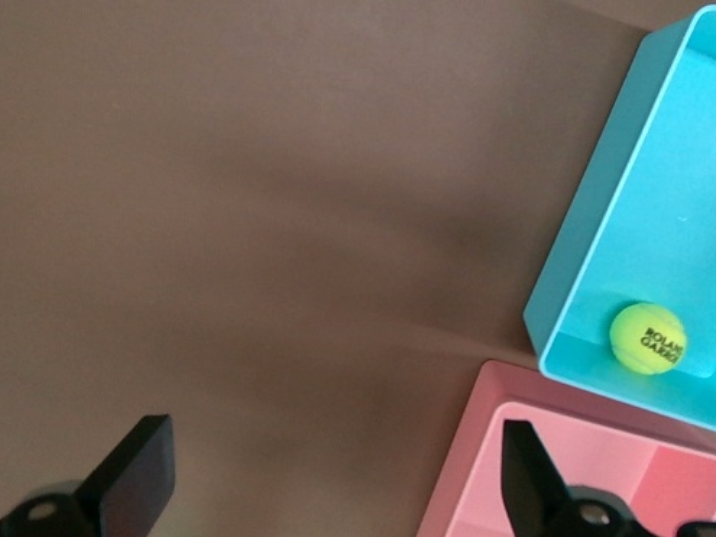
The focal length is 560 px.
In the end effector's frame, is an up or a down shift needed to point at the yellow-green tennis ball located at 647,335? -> down
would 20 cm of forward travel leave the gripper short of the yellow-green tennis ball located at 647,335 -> yes
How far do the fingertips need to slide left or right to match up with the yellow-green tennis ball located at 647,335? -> 26.5 cm to the right
